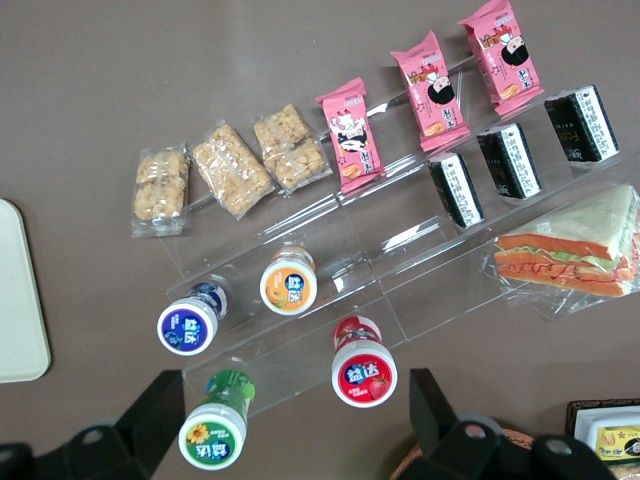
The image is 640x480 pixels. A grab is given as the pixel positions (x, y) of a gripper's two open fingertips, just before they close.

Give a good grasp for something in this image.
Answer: [[324, 149], [377, 135]]

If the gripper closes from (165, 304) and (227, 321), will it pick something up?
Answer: Yes

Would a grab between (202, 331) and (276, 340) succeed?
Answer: No

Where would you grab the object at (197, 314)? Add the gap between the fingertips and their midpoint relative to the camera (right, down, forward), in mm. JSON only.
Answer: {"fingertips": [[158, 309], [233, 318]], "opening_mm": 78, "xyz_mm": [-135, 77, 402]}

